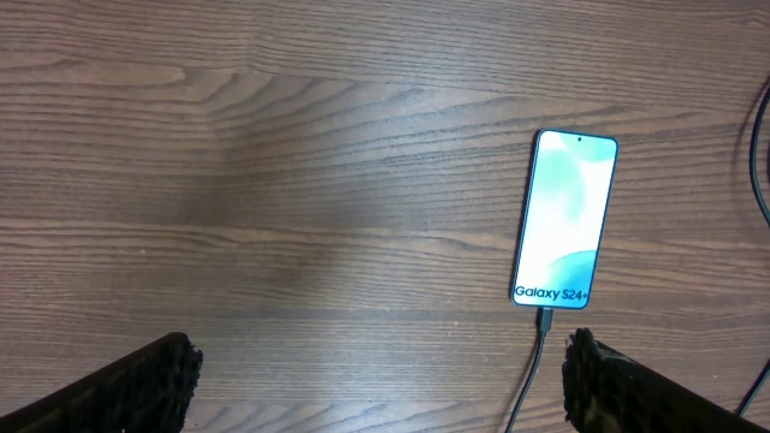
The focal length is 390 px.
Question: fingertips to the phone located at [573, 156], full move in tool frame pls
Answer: right by 6.4 in, then down by 1.1 in, then forward by 10.0 in

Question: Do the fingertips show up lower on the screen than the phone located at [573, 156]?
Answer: yep

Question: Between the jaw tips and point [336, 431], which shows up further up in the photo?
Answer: the jaw tips

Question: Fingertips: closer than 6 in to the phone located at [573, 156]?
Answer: nope

